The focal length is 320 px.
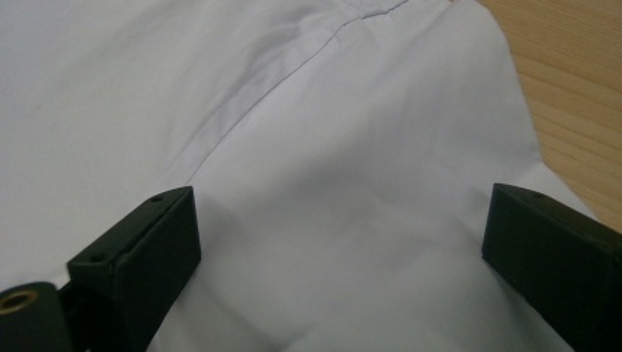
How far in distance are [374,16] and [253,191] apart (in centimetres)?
9.7

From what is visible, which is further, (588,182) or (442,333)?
(588,182)

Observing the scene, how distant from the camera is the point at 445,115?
0.111 metres

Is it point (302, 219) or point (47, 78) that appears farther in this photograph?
point (47, 78)

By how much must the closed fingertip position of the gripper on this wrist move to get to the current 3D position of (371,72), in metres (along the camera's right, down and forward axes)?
(0.015, -0.048, 0.010)

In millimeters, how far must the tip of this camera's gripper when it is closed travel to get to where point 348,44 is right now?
67

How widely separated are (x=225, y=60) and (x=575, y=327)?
0.440 ft

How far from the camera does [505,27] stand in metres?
0.147

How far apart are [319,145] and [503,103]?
6.8 cm

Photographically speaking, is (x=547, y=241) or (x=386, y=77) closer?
(x=547, y=241)

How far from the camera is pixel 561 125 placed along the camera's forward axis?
0.394 feet

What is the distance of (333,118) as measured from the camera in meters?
0.111

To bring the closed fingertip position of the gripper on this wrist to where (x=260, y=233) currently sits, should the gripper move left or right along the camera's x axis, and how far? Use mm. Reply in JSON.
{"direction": "left", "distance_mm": 25}

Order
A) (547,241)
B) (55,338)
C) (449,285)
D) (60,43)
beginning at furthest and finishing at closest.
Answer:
(60,43), (449,285), (547,241), (55,338)

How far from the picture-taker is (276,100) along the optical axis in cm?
12.0

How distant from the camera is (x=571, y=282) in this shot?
6.2cm

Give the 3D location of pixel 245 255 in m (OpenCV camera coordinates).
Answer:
(-0.019, 0.024, 0.096)

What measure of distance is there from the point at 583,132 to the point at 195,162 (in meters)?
0.143

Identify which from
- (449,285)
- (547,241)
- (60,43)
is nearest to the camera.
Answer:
(547,241)

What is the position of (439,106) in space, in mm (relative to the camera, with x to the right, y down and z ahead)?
(45, -25, 111)

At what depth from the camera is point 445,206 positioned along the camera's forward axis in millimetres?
105

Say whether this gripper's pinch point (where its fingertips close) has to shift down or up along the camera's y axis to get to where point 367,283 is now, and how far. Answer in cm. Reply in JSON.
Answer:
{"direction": "down", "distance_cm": 2.2}

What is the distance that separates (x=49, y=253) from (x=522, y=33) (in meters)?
0.205

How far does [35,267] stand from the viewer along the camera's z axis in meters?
0.095

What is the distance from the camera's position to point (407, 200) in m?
0.105

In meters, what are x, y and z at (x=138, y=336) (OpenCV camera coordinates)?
(-0.033, 0.031, 0.061)
